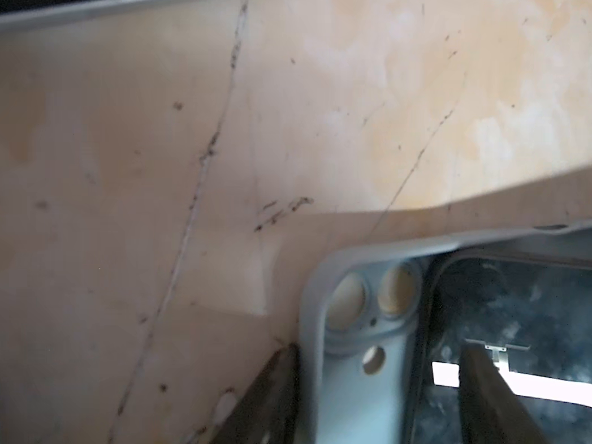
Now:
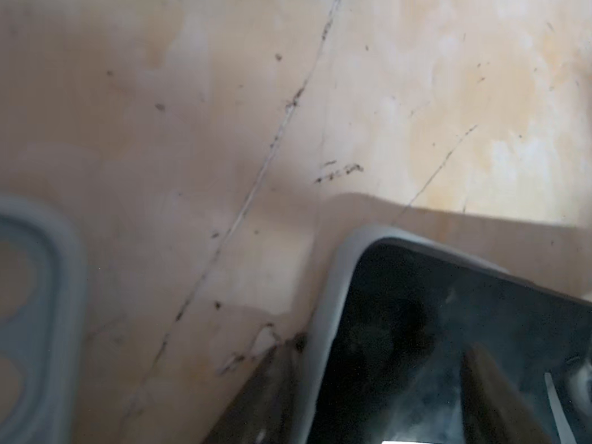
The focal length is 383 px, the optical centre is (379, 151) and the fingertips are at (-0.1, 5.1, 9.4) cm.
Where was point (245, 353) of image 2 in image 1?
[206, 424]
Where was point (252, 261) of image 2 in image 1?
[194, 333]
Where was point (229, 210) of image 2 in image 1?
[154, 290]
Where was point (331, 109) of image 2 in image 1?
[259, 145]
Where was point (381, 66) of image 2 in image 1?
[316, 77]
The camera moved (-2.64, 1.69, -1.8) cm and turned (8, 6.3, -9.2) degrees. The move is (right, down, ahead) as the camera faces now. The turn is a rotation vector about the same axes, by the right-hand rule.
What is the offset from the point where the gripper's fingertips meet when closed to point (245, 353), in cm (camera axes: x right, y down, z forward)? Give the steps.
Same point in image 1: (206, 424)
Lens distortion: small
Corrected for the turn = (206, 424) rotated by (-8, -6.3, 9.2) degrees = (71, 495)
Parallax in x = 71 - 245 = -174 px
Pixels from centre = 71 - 379 = -308 px
Depth = (focal length * move right - pixels from centre * move ahead) / parallax = (383 * (-2.64) - (-308) * (-1.8)) / (-174) = (-1011.12 - 554.4) / (-174) = -1565.52 / (-174) = 9.0 cm
Right of the camera: about -3.2 cm
Down from the camera: about 4.5 cm
From the fingertips = (right, down, depth) - fingertips = (-3.2, 4.5, 9.0) - (-0.1, 5.1, 9.4) = (-3.1, -0.6, -0.4) cm
Would the fingertips close on that exact spot? maybe
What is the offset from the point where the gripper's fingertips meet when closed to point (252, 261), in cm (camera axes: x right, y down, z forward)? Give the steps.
Same point in image 1: (194, 333)
Lens distortion: small
Corrected for the turn = (194, 333) rotated by (-8, -6.3, 9.2) degrees = (85, 378)
Parallax in x = 85 - 252 = -167 px
Pixels from centre = 85 - 379 = -294 px
Depth = (focal length * move right - pixels from centre * move ahead) / parallax = (383 * (-2.64) - (-294) * (-1.8)) / (-167) = (-1011.12 - 529.2) / (-167) = -1540.32 / (-167) = 9.2 cm
Right of the camera: about -3.1 cm
Down from the camera: about 2.5 cm
From the fingertips = (right, down, depth) - fingertips = (-3.1, 2.5, 9.2) - (-0.1, 5.1, 9.4) = (-3.0, -2.6, -0.2) cm
Would the fingertips close on that exact spot? no
